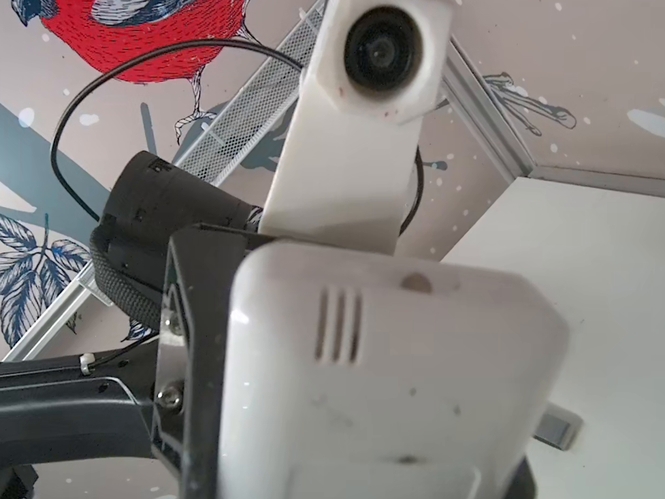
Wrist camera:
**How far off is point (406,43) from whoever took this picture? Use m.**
approx. 0.130 metres

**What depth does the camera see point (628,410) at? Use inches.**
approx. 13.3 inches

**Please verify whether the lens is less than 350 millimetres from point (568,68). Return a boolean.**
false

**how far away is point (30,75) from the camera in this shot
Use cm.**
approx. 63.0 centimetres

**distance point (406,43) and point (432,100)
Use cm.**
approx. 1.6 centimetres

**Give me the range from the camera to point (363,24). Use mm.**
approx. 129 millimetres

